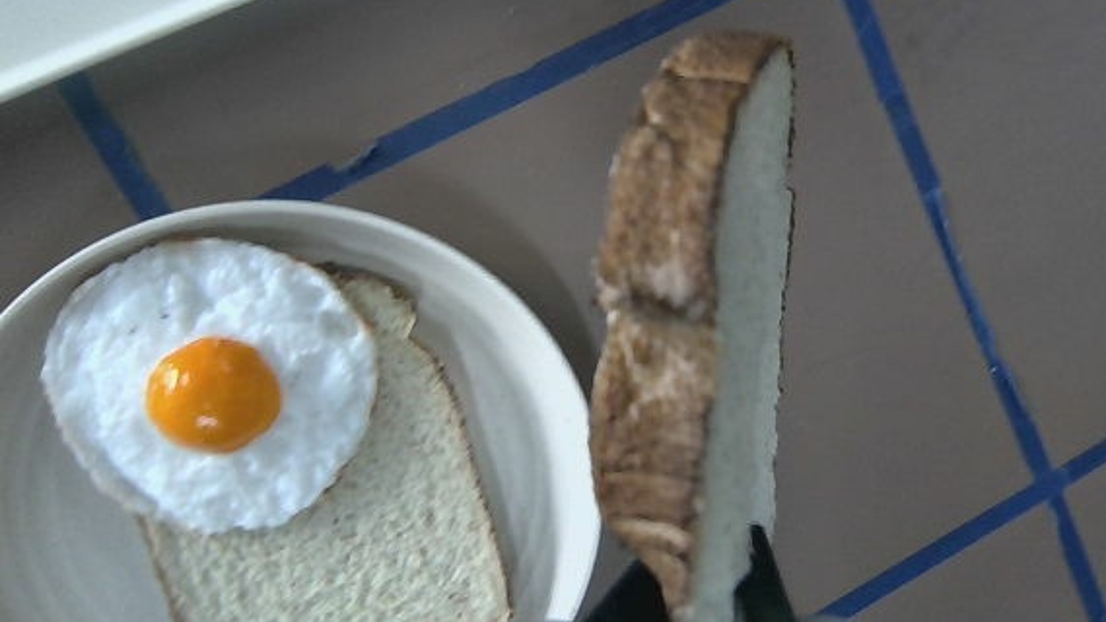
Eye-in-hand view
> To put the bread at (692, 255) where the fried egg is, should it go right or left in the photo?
Left.
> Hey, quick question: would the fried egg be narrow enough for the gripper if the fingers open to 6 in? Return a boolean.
True
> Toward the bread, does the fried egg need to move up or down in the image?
Up.
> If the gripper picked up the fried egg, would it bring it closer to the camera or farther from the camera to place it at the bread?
Closer.
